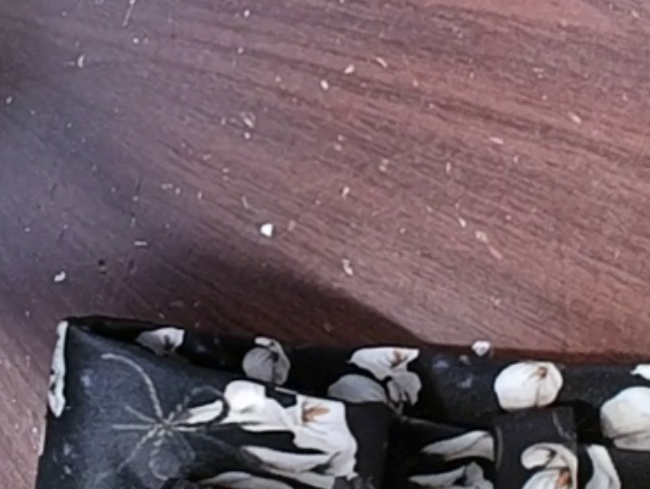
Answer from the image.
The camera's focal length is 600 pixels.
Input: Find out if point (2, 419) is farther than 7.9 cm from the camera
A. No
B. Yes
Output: B
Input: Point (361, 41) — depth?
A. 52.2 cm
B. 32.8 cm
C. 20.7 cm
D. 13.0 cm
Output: D
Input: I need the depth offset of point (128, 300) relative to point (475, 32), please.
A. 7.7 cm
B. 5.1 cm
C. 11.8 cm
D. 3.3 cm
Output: D
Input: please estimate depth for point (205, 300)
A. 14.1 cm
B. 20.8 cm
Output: A
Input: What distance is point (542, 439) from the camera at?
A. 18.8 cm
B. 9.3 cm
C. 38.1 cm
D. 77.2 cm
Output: B
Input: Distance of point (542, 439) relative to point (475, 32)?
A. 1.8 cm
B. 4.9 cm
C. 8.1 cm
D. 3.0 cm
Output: C
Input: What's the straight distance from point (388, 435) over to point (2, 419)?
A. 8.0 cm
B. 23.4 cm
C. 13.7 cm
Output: C
